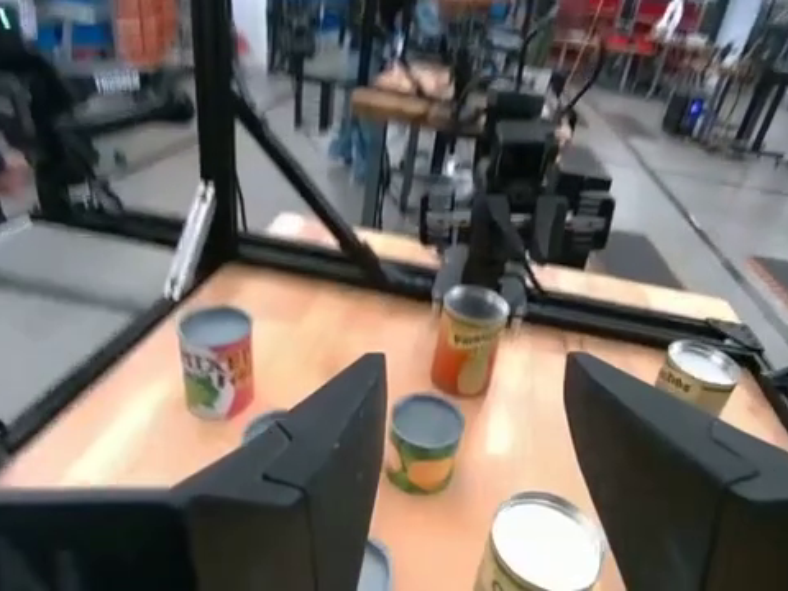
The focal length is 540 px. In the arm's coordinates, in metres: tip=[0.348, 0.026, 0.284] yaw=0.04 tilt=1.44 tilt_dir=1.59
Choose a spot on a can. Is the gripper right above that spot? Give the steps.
Can: at (473, 319)
Spot straight below the gripper: below the image
Error right in the image ≈ 0.055 m
Error up in the image ≈ 0.357 m
Image right, in the arm's axes = (cos(yaw), sin(yaw)) = (cos(0.04), sin(0.04)) = (0.999, 0.040)
Image up, in the arm's axes = (-sin(yaw), cos(yaw)) = (-0.040, 0.999)
Move = error right × image right + error up × image up = 0.055 × (0.999, 0.040) + 0.357 × (-0.040, 0.999) = (0.041, 0.359) m
Target = tip + move = (0.348, 0.026) + (0.041, 0.359) = (0.389, 0.385) m
Length of the move = √(0.041² + 0.359²) = 0.361 m
Lined up (within 0.02 m)? 0.361 ≥ 0.02, so no
